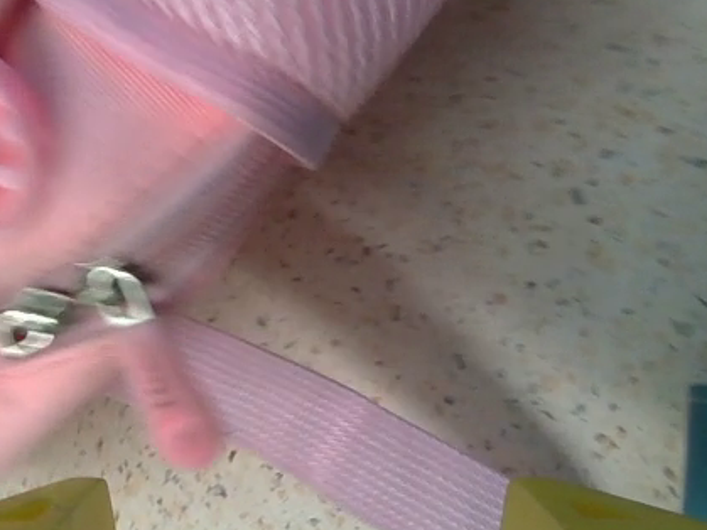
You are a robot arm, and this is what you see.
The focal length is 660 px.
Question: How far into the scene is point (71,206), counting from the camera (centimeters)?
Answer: 11.1

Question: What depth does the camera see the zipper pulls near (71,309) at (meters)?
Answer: 0.118

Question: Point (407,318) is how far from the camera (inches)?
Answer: 7.3

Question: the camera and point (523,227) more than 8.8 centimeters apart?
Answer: Yes.

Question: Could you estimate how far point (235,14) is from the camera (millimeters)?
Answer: 101

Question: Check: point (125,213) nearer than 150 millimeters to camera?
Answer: Yes.

